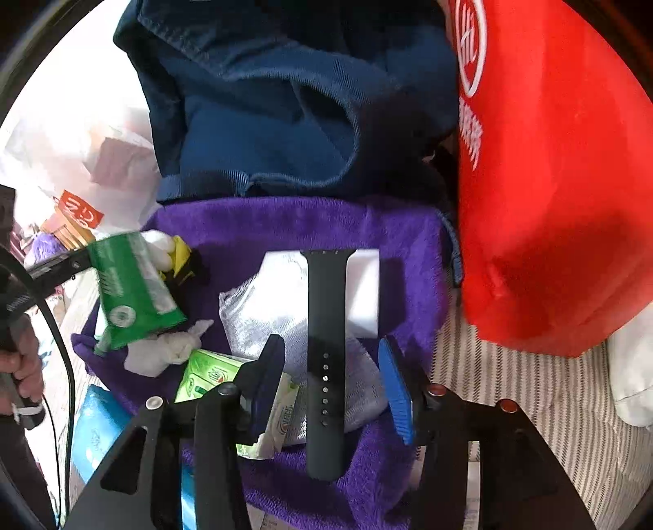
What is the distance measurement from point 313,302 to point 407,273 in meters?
0.065

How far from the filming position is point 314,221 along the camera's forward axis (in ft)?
0.648

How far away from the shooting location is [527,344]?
11.3 centimetres

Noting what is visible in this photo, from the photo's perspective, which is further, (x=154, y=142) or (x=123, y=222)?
(x=123, y=222)

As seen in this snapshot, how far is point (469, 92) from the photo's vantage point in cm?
10.6

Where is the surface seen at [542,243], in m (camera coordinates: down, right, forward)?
(-0.012, 0.077, 0.067)

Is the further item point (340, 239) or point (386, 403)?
point (340, 239)

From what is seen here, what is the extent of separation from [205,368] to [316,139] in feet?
0.668

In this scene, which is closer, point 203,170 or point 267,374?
point 267,374

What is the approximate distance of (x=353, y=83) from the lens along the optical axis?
102 mm

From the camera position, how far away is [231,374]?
12.8cm

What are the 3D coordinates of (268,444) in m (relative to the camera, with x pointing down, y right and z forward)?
(0.090, -0.034, 0.109)

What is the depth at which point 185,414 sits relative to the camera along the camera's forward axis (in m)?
0.063

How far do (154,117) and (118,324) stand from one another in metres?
0.299

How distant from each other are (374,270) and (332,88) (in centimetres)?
10.5

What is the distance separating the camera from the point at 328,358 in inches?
4.75

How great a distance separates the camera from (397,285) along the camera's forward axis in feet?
0.532

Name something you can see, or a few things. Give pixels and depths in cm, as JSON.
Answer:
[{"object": "white pouch", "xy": [265, 322], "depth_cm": 14.4}, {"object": "black watch strap", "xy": [327, 346], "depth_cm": 12.4}, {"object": "purple towel", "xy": [286, 222], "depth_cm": 20.8}]
